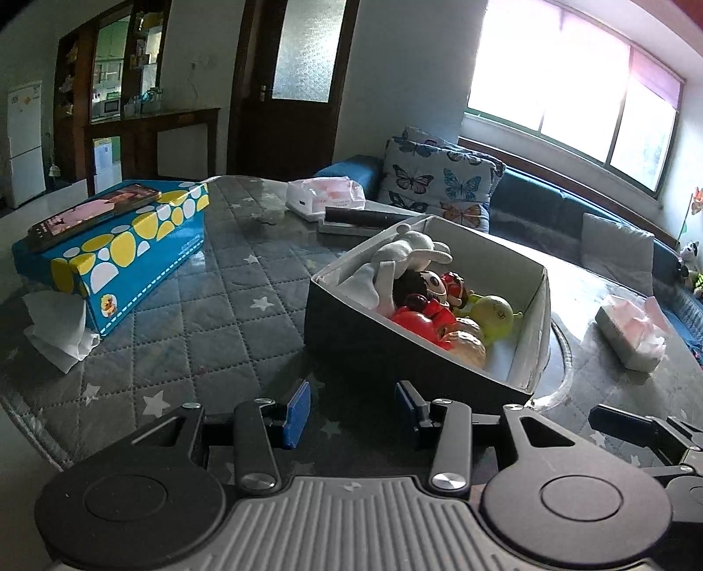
> Estimate depth: the spot at pixel (271,145).
A. 1.22 metres
B. 2.19 metres
B.
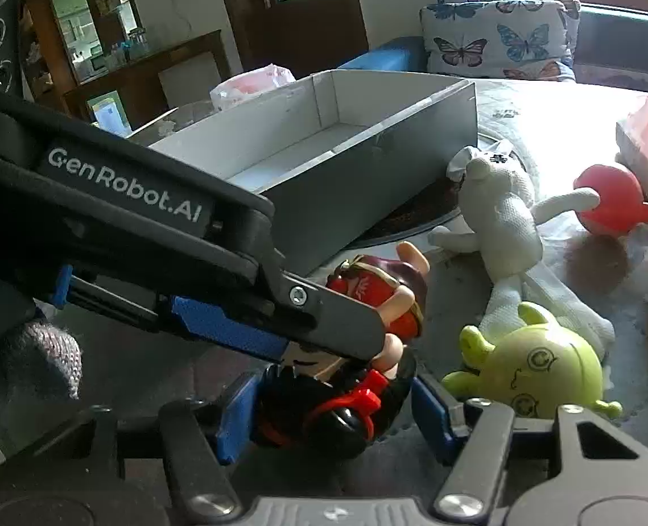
> Estimate depth: the spot at pixel (634,307).
A. 2.07 metres
B. 0.44 metres
C. 0.20 metres
D. 0.95 metres
C.
